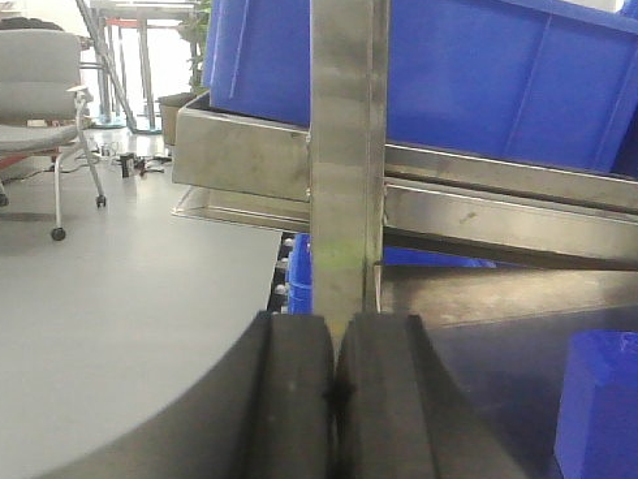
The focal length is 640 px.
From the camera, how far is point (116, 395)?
5.664 ft

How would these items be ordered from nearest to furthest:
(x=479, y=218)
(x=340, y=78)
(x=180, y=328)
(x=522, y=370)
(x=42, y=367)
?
1. (x=522, y=370)
2. (x=340, y=78)
3. (x=479, y=218)
4. (x=42, y=367)
5. (x=180, y=328)

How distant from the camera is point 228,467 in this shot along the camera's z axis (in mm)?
71

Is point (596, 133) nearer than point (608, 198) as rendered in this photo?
No

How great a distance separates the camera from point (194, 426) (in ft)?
0.26

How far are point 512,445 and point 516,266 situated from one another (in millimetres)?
287

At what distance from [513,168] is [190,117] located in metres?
0.30

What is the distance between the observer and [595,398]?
0.923 feet

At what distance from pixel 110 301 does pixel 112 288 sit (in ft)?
0.39

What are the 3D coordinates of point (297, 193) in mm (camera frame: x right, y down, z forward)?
(-20, -43, 599)

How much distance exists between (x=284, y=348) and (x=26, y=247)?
293.0 cm

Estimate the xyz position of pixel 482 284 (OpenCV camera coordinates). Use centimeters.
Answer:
(13.5, 3.7, 53.6)

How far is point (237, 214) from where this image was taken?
2.017 feet

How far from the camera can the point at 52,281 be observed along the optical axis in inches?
95.40

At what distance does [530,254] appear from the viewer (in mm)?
590

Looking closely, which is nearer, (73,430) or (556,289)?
(556,289)

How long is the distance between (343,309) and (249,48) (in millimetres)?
259

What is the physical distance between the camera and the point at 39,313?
218.4cm

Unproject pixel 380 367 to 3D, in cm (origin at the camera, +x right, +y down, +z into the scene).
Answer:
(0.9, 1.9, 9.5)

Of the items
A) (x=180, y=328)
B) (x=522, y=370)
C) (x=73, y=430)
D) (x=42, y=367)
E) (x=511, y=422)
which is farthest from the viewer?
(x=180, y=328)

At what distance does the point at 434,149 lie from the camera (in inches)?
24.13

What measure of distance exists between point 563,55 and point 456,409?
63.1 cm

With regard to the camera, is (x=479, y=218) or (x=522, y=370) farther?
(x=479, y=218)
